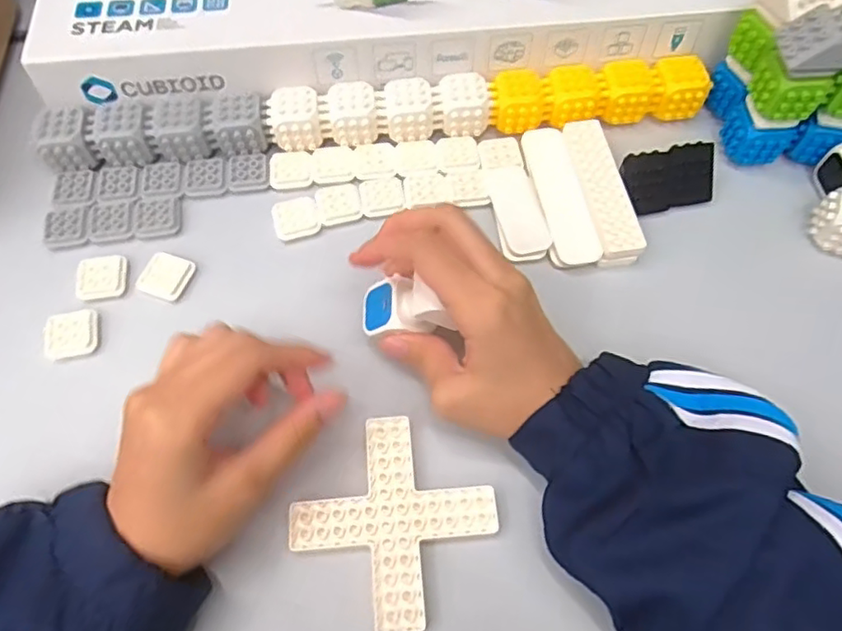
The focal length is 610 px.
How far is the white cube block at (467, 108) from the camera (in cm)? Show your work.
Edges: (464, 72), (464, 136)
True size ≈ 4.3 cm
Apparent size = 136 - 72 = 64 px
Distance = focal length * true size / apparent size = 610 * 4.3 / 64 = 41.0 cm
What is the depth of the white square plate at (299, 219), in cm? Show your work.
Edges: (273, 224), (319, 213)
True size ≈ 3.0 cm
Apparent size = sqrt((319 - 273)^2 + (224 - 213)^2) = 47 px
Distance = focal length * true size / apparent size = 610 * 3.0 / 47 = 38.9 cm
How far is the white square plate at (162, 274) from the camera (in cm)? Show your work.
Edges: (176, 255), (155, 297)
True size ≈ 2.8 cm
Apparent size = sqrt((176 - 155)^2 + (297 - 255)^2) = 47 px
Distance = focal length * true size / apparent size = 610 * 2.8 / 47 = 36.3 cm
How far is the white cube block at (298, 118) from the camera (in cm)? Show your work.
Edges: (294, 86), (294, 151)
True size ≈ 4.2 cm
Apparent size = 151 - 86 = 65 px
Distance = focal length * true size / apparent size = 610 * 4.2 / 65 = 39.4 cm
